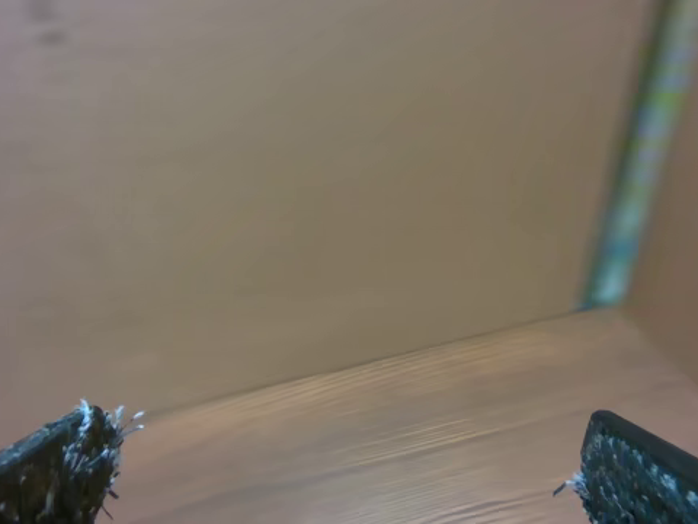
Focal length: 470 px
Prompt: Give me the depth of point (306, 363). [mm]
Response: 734 mm

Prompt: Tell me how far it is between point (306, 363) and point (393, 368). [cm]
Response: 13.7 cm

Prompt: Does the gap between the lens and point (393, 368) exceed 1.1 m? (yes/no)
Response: No

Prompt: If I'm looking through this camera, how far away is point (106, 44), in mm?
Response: 455 mm

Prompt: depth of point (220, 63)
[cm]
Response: 48.2 cm

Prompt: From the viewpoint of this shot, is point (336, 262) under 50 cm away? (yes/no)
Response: No

